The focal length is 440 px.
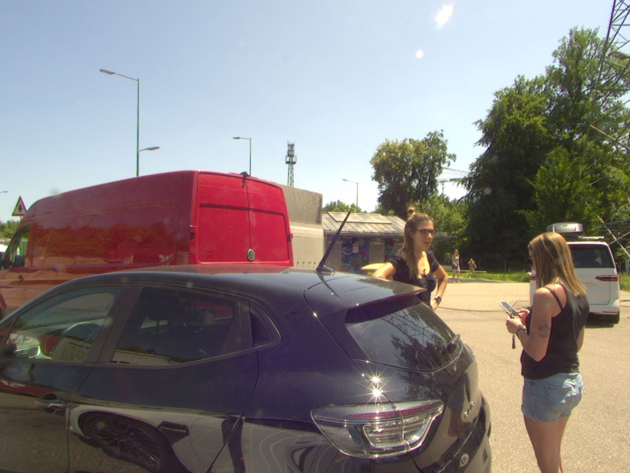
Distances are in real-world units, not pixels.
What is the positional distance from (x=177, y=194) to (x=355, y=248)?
24870 millimetres

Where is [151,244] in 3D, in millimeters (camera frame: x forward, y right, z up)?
(5290, -1960, -91)

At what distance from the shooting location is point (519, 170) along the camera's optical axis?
170 feet

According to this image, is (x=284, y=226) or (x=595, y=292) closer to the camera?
(x=595, y=292)

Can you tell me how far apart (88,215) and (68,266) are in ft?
2.62

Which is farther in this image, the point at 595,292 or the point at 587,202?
the point at 587,202

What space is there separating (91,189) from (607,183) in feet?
180

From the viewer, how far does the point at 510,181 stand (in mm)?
48739

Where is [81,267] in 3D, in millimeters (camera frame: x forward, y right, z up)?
(6232, -3306, -432)

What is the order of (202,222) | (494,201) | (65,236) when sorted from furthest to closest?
1. (494,201)
2. (65,236)
3. (202,222)

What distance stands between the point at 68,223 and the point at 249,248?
123 inches

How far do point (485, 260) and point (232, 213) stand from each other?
179ft

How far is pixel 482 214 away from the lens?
49713 millimetres

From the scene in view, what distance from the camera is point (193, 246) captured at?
490 cm

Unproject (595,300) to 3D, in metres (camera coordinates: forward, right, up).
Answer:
(2.08, 1.36, -0.30)

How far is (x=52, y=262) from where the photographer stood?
6852mm

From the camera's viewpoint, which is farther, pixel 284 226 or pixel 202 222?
pixel 284 226

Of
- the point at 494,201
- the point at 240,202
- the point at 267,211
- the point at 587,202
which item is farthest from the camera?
the point at 494,201

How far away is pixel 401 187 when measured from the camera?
2553 inches

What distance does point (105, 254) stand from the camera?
5890 millimetres

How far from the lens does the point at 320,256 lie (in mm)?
9442

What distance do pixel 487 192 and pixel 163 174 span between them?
1942 inches

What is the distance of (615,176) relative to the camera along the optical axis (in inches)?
1874
